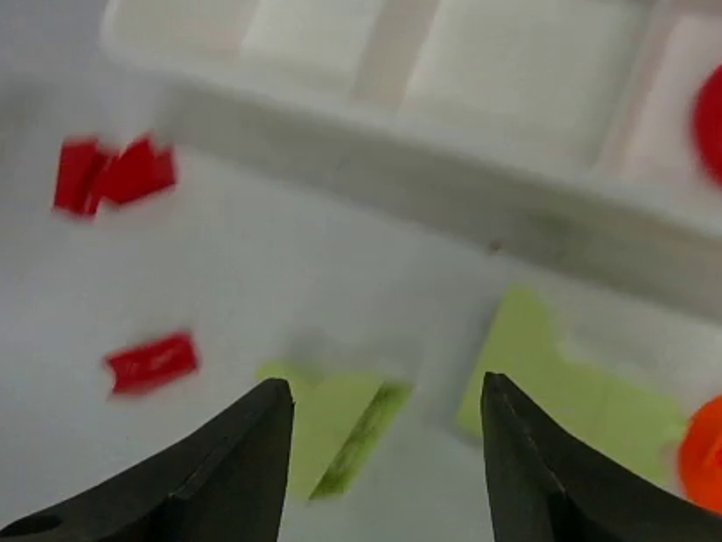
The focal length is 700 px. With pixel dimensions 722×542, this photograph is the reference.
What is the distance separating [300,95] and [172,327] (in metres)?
0.123

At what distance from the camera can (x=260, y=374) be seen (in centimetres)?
25.8

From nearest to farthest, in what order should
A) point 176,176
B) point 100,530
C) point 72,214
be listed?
point 100,530 < point 176,176 < point 72,214

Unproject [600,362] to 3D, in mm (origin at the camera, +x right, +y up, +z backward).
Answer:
(79, -30, -223)

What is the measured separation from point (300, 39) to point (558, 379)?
175 millimetres

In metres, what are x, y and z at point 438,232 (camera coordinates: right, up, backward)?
(0.029, 0.014, -0.253)

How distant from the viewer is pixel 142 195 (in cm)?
30.4

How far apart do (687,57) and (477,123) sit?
0.073m

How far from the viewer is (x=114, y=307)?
0.995ft

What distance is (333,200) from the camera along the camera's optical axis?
272 millimetres

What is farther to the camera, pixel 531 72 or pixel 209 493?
pixel 531 72

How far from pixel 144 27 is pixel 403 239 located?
4.74 inches

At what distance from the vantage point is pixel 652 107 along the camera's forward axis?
0.228 m

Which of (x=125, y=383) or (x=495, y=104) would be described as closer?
(x=495, y=104)

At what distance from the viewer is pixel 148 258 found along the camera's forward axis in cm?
30.1

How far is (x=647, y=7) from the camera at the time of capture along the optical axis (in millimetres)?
234

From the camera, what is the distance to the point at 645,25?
234 mm

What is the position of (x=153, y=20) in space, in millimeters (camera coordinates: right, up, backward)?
(-75, 91, -260)

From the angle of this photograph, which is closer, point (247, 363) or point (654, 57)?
point (654, 57)

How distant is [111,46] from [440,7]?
0.392ft

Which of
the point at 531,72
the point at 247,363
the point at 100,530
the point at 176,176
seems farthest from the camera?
the point at 176,176

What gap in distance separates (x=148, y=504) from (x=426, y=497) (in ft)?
0.554

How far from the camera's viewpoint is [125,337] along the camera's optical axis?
298 mm
